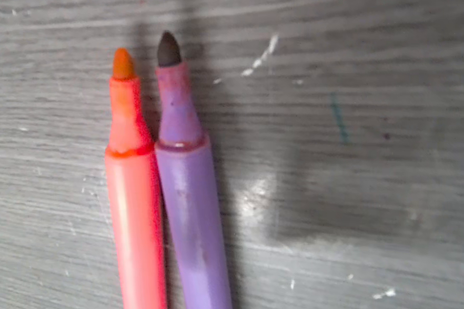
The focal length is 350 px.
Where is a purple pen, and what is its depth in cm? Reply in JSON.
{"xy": [185, 167], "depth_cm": 9.0}
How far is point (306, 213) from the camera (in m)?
0.099
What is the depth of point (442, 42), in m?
0.070
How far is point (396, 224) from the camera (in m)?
0.090
